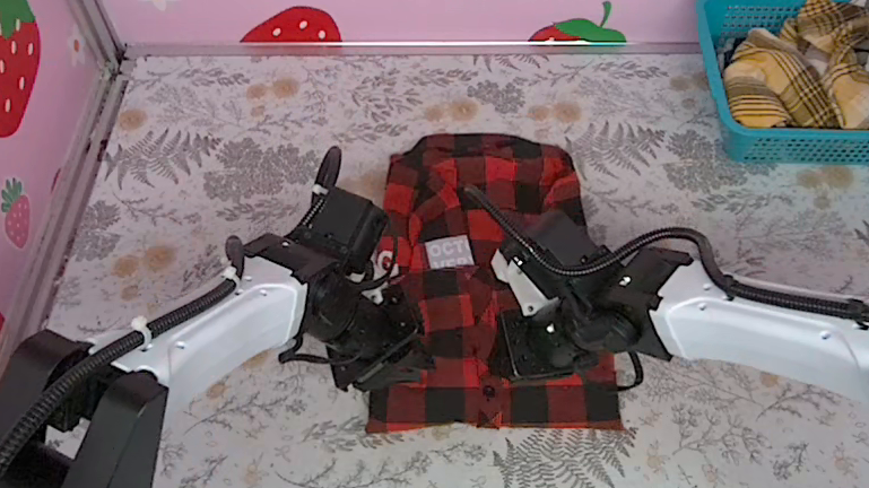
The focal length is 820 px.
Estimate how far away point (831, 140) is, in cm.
103.5
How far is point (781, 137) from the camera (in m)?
1.045
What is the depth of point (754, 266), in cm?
101.0
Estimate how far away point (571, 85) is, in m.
1.199
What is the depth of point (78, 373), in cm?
48.1
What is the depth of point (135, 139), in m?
1.133
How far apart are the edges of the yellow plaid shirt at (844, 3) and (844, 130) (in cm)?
20.9
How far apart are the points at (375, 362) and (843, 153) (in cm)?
66.7
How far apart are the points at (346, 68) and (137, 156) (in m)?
0.315
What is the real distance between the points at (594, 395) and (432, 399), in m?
0.173
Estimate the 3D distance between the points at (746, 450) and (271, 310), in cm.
54.9
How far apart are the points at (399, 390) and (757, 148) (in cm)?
54.4
